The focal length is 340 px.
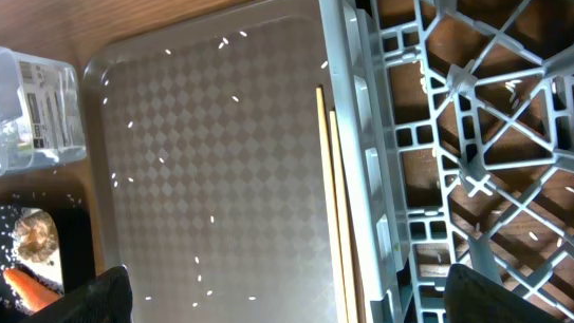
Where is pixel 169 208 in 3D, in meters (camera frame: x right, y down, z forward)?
(-0.121, 0.049, 0.354)

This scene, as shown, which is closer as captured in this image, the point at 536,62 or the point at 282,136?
the point at 536,62

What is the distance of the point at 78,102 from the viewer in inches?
15.23

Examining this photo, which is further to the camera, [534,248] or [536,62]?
[534,248]

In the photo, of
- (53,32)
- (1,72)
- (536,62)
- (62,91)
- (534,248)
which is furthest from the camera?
(53,32)

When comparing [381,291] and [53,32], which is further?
[53,32]

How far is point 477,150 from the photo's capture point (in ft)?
0.729

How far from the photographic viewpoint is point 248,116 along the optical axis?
304 mm

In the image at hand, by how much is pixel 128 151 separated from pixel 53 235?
0.165 meters

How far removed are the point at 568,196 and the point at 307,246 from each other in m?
0.186

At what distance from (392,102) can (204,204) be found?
19.8 centimetres

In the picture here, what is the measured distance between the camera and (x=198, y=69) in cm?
32.3

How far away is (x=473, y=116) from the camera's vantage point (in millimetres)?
219

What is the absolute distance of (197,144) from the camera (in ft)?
1.087

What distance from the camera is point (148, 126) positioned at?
356 millimetres

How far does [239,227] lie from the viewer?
319 mm

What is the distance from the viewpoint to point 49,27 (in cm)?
41.1

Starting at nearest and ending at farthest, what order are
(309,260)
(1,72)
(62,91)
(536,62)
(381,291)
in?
1. (381,291)
2. (536,62)
3. (309,260)
4. (1,72)
5. (62,91)

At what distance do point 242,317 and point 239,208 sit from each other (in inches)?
4.22

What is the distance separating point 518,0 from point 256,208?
0.797 feet

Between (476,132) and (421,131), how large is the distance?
3.4 centimetres

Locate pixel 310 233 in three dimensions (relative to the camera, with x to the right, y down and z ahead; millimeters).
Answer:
(20, 61, 289)

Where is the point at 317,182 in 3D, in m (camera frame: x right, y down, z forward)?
(0.025, 0.017, 0.282)
